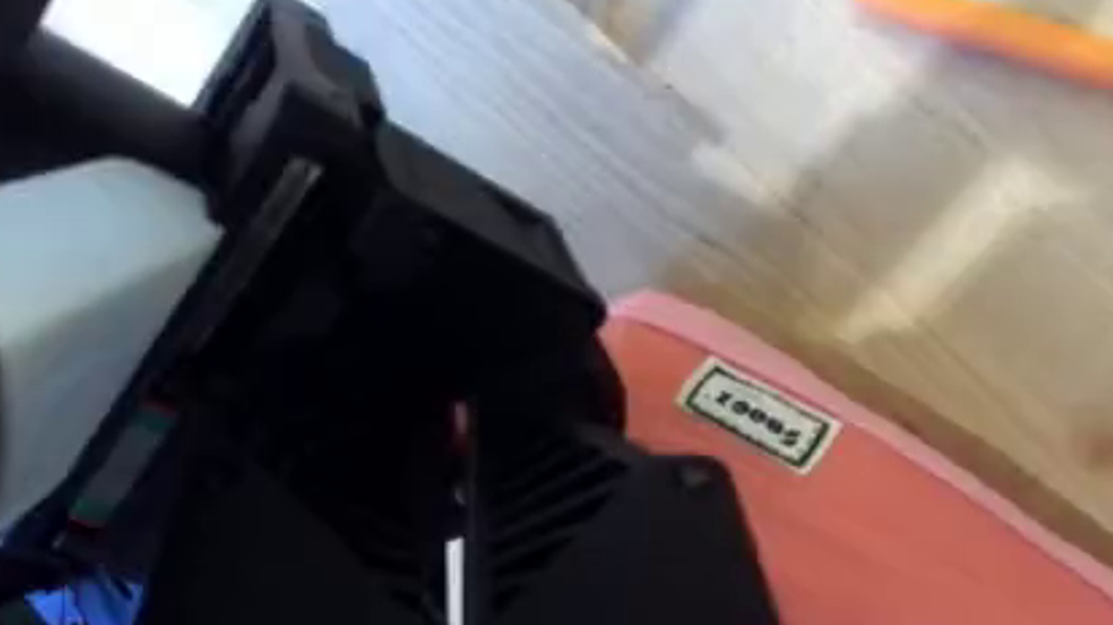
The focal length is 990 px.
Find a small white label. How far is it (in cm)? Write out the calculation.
Pixel: (790, 429)
Endpoints: (687, 381), (827, 451)
Apparent size = √((827 - 687)² + (451 - 381)²) = 157 px
True size ≈ 3.7 cm
Depth = focal length × true size / apparent size = 990 × 3.7 / 157 = 23.3 cm
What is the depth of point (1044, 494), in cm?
25.5
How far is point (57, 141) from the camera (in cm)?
17.9
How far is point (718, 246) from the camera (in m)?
0.286
